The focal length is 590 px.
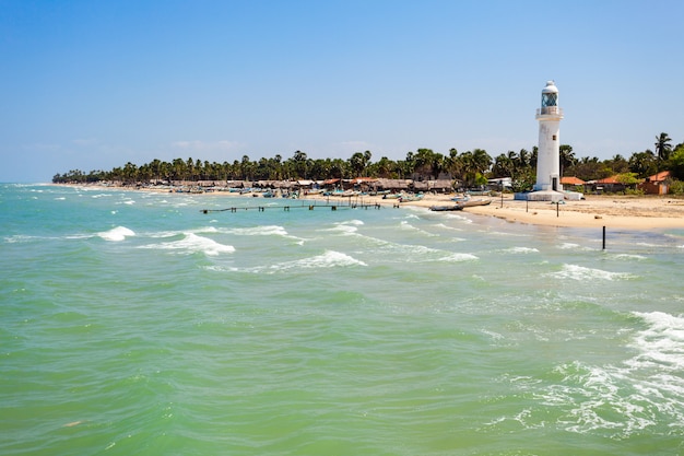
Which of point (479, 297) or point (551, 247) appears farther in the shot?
point (551, 247)

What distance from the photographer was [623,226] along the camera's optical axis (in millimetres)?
44281

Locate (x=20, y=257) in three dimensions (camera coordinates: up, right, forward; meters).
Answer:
(-1.51, -16.49, 30.48)

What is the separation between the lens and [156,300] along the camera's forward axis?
19609 millimetres

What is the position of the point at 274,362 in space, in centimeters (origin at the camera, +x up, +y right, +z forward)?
(-298, -149, 1319)

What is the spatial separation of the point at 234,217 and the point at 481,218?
83.2ft

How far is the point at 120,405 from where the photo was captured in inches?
424

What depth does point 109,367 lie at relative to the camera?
12.8 meters

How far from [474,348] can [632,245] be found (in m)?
24.0

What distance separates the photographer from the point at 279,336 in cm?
1516

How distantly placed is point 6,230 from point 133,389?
43407 millimetres

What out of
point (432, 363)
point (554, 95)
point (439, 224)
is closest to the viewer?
point (432, 363)

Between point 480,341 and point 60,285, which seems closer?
point 480,341

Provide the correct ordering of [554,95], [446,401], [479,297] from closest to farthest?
[446,401], [479,297], [554,95]

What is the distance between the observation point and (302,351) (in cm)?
1395

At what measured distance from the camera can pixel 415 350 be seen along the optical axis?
45.6ft

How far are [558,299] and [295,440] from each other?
40.9 feet

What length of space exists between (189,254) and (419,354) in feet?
65.4

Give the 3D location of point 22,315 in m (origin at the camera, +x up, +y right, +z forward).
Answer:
(-2.58, -9.42, 17.53)

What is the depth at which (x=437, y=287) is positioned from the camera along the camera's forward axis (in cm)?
2145

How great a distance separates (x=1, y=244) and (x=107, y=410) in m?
31.5

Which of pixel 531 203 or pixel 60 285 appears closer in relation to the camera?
pixel 60 285

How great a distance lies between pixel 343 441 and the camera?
9.40 metres
